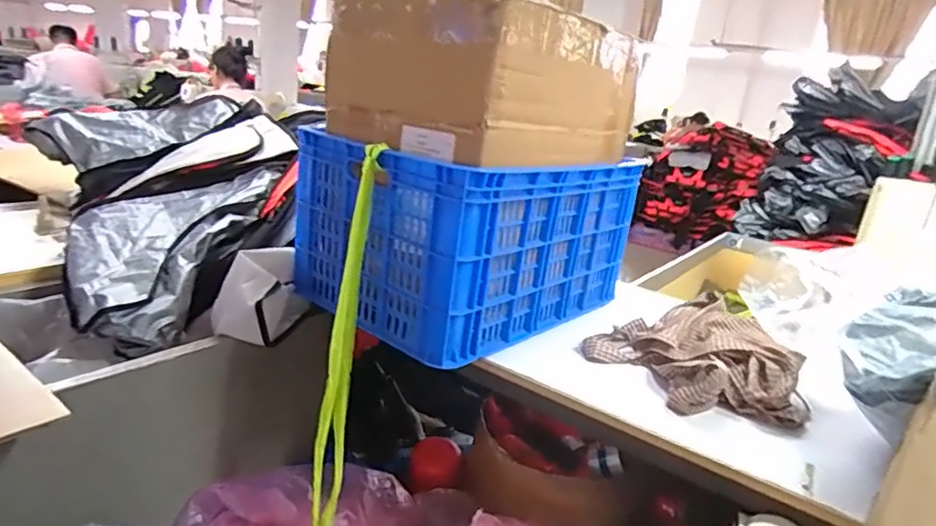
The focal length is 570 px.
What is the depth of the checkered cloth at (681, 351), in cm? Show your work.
Opposite edges: (580, 344), (809, 416)
Real size ≈ 40.7 cm
Size in the image = √((809 - 580)² + (416 - 344)²) = 240 px
Depth = focal length · real size / size in the image = 570 · 40.7 / 240 = 96.7 cm
